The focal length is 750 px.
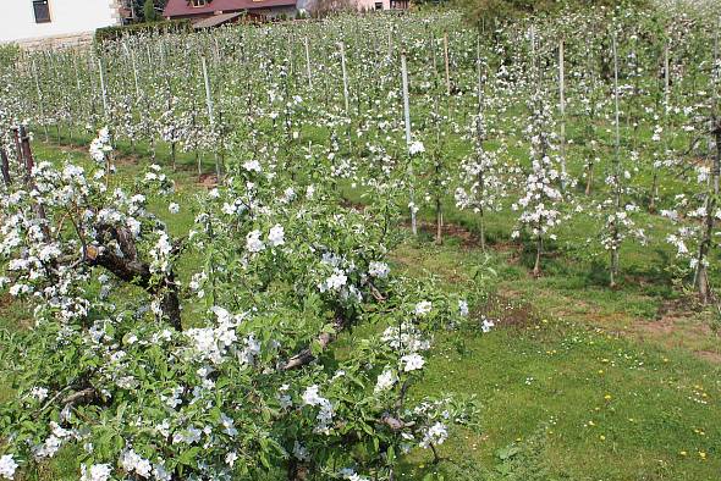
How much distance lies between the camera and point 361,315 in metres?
4.62

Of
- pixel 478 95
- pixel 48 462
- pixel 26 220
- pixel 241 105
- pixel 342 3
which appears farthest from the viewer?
pixel 342 3

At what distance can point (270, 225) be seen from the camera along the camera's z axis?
432 centimetres

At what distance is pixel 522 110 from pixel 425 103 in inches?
232

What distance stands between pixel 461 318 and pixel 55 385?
97.7 inches

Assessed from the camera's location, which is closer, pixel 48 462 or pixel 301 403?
pixel 301 403

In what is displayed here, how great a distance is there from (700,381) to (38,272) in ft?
22.1

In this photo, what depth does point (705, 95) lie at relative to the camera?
13.5m

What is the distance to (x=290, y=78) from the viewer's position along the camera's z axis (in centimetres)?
1907

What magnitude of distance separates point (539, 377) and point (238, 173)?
486cm

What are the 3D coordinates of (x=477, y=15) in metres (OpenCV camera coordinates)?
(3.84, -7.44, 25.01)

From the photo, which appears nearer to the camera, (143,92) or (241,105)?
(241,105)

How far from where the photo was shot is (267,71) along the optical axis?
810 inches

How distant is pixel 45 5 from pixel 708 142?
43.0 metres

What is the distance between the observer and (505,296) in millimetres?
10605

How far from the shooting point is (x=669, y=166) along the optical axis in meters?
10.7

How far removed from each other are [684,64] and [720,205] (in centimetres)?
1194

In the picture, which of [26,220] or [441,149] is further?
[441,149]

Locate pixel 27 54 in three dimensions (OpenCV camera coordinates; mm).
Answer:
(-14977, -8383, 33288)

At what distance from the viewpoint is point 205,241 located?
463cm

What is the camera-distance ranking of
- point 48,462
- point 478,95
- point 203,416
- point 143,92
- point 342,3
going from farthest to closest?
point 342,3
point 143,92
point 478,95
point 48,462
point 203,416

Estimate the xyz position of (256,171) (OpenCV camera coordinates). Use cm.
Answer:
(-68, -45, 489)

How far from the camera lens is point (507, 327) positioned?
31.5 feet
